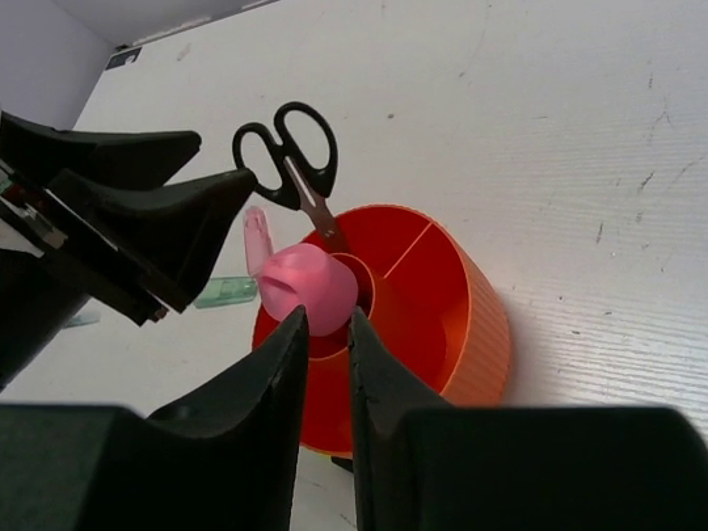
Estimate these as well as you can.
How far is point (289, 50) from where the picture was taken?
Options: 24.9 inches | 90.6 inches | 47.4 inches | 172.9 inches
24.9 inches
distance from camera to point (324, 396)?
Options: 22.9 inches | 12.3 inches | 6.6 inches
12.3 inches
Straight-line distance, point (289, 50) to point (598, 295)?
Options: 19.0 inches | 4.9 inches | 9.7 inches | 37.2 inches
19.0 inches
